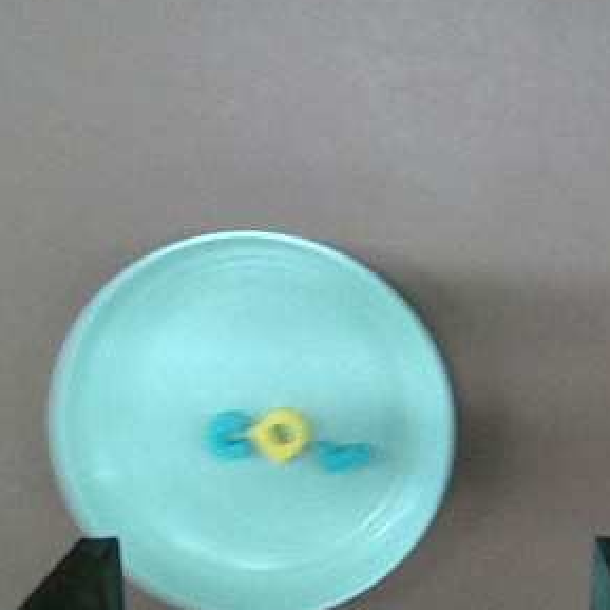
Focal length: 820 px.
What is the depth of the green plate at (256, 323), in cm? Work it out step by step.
Physical span ≈ 19.9 cm
Opposite edges: (49, 426), (452, 426)
Span in the image = 452 - 49 = 403 px
Depth = focal length × physical span / span in the image = 820 × 19.9 / 403 = 40.5 cm
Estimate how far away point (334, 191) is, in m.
0.414
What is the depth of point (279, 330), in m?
0.416
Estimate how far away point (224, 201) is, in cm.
41.7
